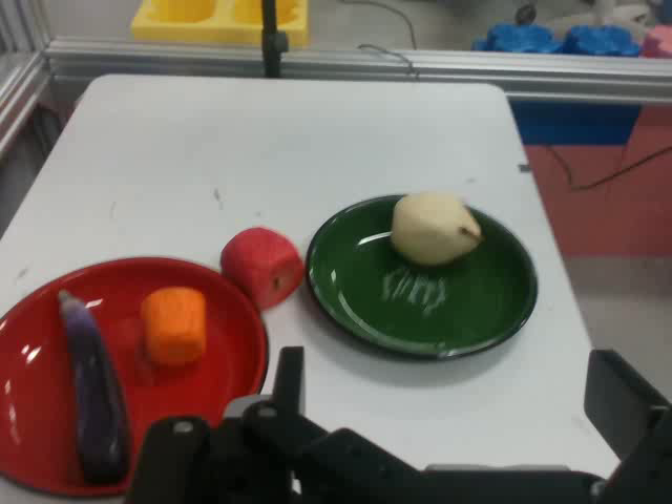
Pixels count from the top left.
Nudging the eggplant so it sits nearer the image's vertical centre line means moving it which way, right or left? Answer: Right.
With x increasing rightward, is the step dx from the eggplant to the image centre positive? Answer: Yes.
